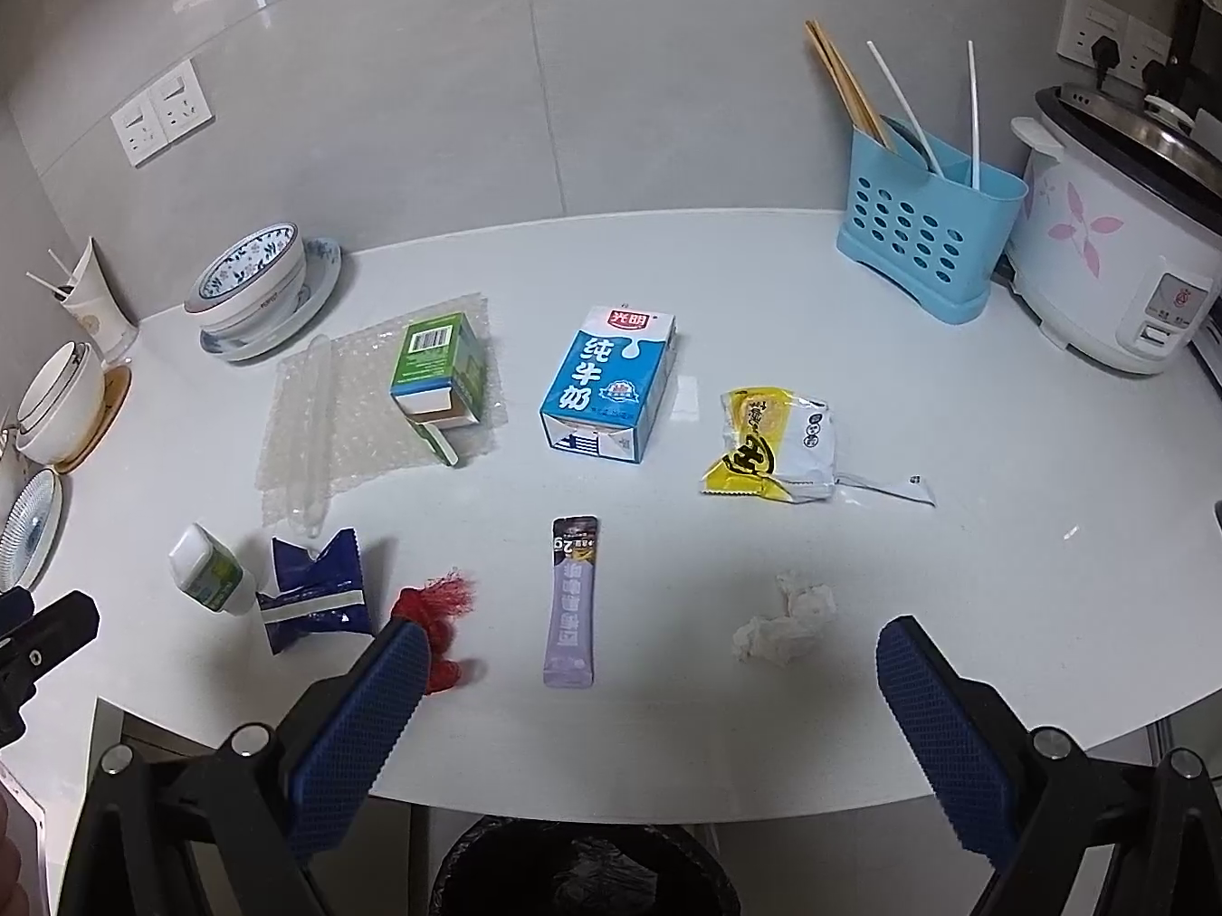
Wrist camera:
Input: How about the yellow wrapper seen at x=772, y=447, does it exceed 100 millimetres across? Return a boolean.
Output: False
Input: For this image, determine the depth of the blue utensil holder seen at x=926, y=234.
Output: About 40.3 centimetres
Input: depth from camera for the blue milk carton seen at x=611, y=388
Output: About 35.1 centimetres
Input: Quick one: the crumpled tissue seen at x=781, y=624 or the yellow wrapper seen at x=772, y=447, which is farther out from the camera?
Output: The yellow wrapper
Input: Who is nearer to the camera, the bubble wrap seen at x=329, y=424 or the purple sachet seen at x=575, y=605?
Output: The purple sachet
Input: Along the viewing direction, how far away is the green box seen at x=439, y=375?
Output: About 35.2 centimetres
